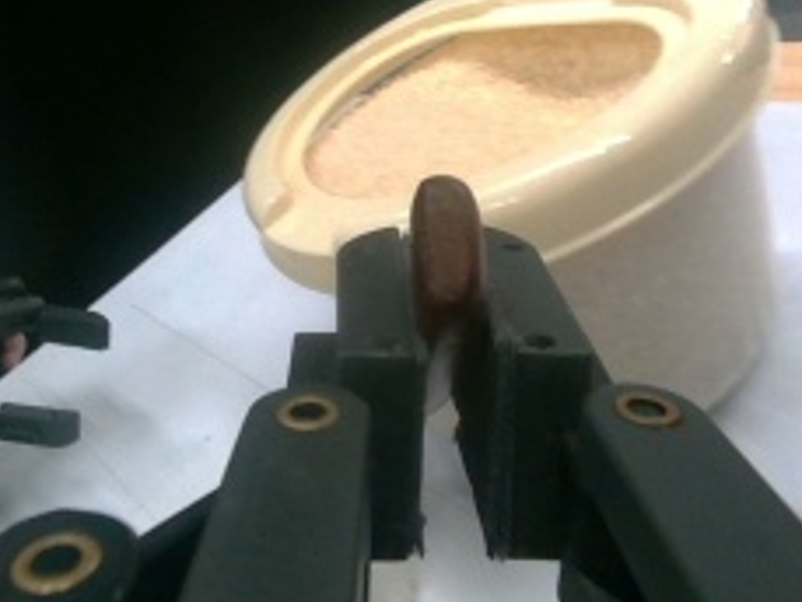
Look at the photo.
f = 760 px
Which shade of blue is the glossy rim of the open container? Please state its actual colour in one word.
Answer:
Cream
How far away from the viewer does the object seen at (443, 246) sit? In inches, please.
Answer:
approximately 3.5 inches
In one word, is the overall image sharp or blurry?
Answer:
Blurry
Along its longest axis, how long is the object seen at (443, 246)? In inches, please.
Answer:
approximately 0.7 inches
Need depth of the tub seen at (600, 176) from the camera. In inches, please.
Answer:
approximately 8.4 inches
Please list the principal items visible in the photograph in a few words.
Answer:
Gripper jaws, brown object, open container, white surface
